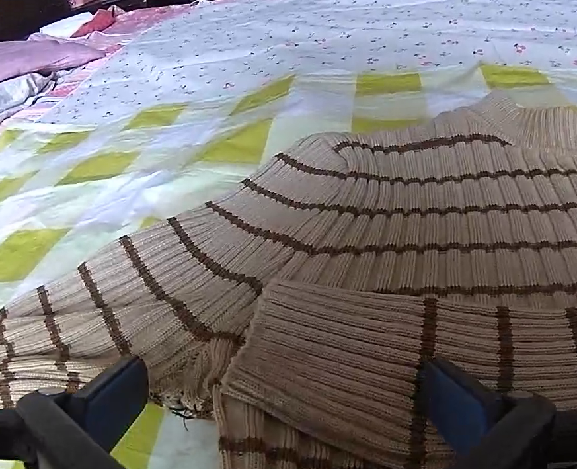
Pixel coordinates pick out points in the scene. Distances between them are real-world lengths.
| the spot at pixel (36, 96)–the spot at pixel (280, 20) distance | 41.4 centimetres. |
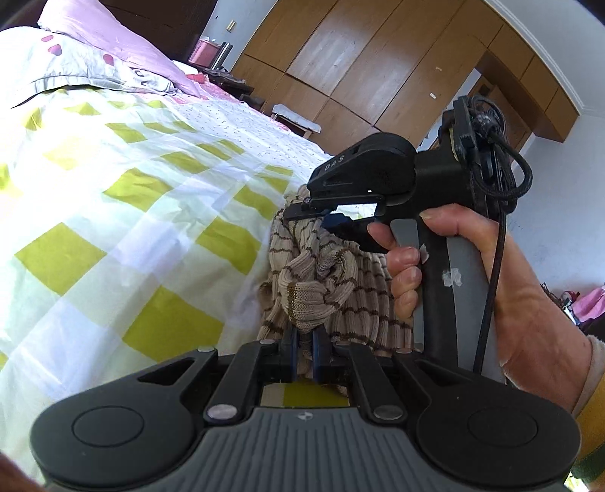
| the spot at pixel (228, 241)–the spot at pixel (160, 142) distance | 22.5 centimetres. |
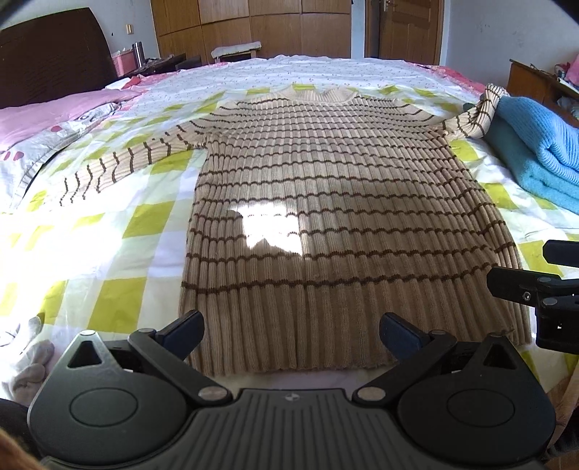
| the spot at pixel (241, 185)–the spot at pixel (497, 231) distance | 27.8 centimetres. |
